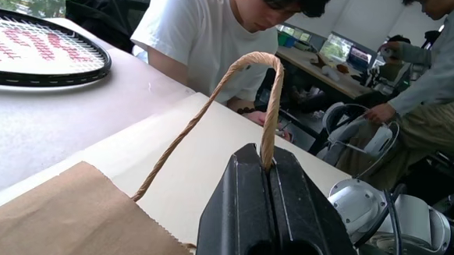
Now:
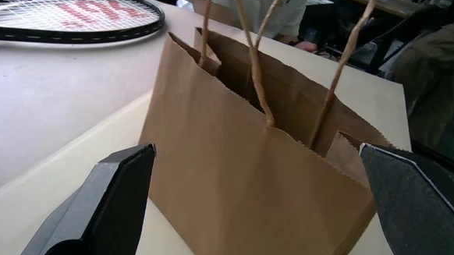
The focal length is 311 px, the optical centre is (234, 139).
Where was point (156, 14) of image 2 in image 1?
[102, 60]
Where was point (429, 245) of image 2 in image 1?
on the gripper
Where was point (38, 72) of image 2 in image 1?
out of view
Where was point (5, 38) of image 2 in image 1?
out of view
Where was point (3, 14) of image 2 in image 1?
out of view
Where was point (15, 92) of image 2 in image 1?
out of view
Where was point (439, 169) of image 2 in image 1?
on the gripper
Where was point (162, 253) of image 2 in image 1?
out of view
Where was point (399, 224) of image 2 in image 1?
on the gripper
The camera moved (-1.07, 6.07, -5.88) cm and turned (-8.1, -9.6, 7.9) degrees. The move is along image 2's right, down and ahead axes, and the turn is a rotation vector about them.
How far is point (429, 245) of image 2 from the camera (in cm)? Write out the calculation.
Match in image 1: it moves with the camera, so can't triangulate
Depth by eye: about 7.0 cm
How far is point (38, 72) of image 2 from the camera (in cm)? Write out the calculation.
Match in image 1: out of view, so can't triangulate
Depth by eye: about 39.7 cm
